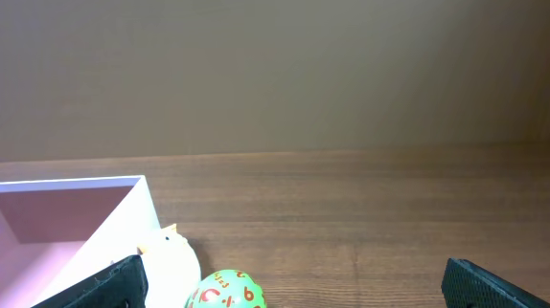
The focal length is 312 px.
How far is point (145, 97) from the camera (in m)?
0.593
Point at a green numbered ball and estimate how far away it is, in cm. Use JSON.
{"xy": [226, 302], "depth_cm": 23.6}
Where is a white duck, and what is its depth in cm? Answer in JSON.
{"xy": [168, 273], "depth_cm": 27.1}
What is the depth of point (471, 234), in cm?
39.1
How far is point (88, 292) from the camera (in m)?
0.069
